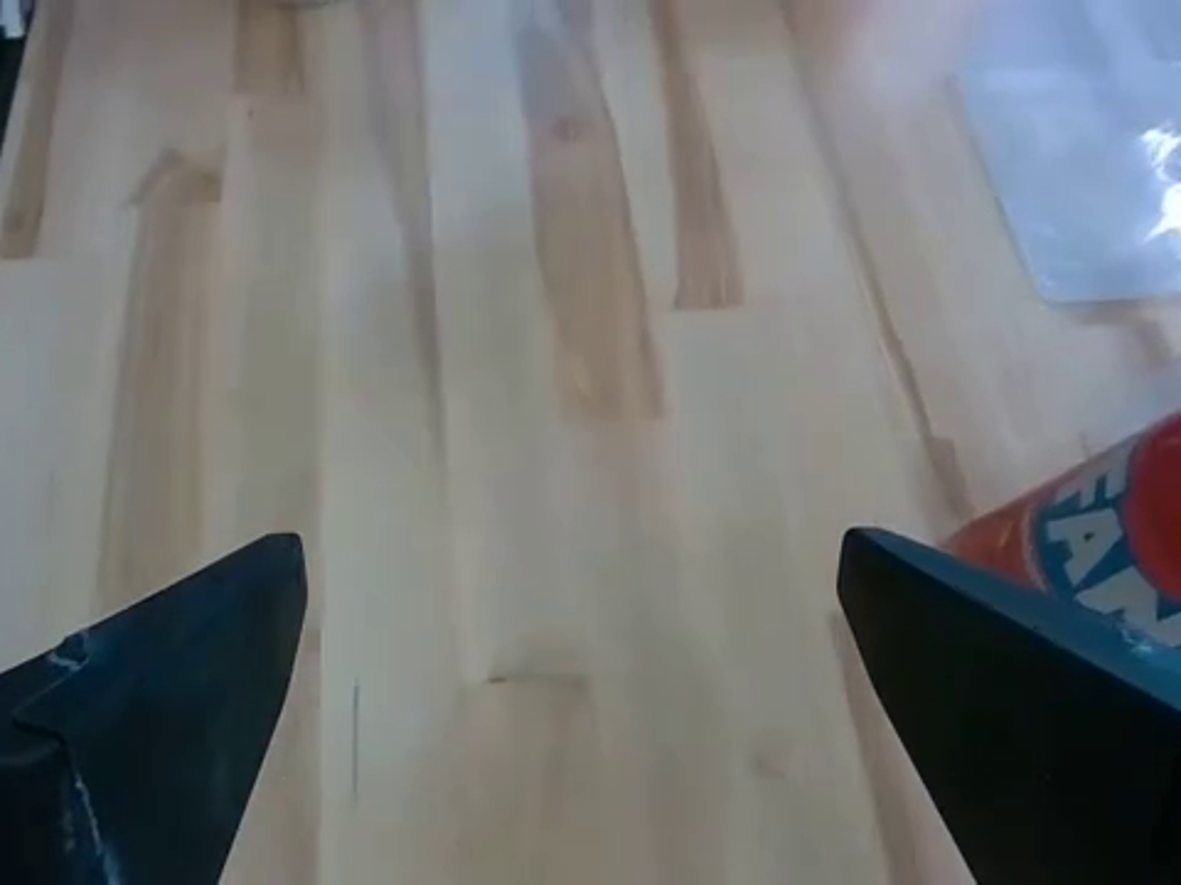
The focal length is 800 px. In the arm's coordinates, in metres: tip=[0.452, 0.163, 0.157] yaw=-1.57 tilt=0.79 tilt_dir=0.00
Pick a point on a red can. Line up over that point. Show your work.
Red can: at (1157, 537)
Where the gripper would land: (544, 711)
Offset right in the picture ≈ 0.142 m
Offset up in the picture ≈ 0.029 m
Picture right, in the arm's axes = (cos(yaw), sin(yaw)) = (cos(-1.57), sin(-1.57)) = (0.001, -1.000)
Picture up, in the arm's axes = (-sin(yaw), cos(yaw)) = (1.000, 0.001)
Move = offset right · picture right + offset up · picture up = 0.142 · (0.001, -1.000) + 0.029 · (1.000, 0.001) = (0.029, -0.142) m
Target = tip + move = (0.452, 0.163) + (0.029, -0.142) = (0.481, 0.021) m
Distance to move = √(0.029² + (-0.142)²) = 0.145 m
Lined up before the move (within 0.02 m)? 0.145 ≥ 0.02, so no
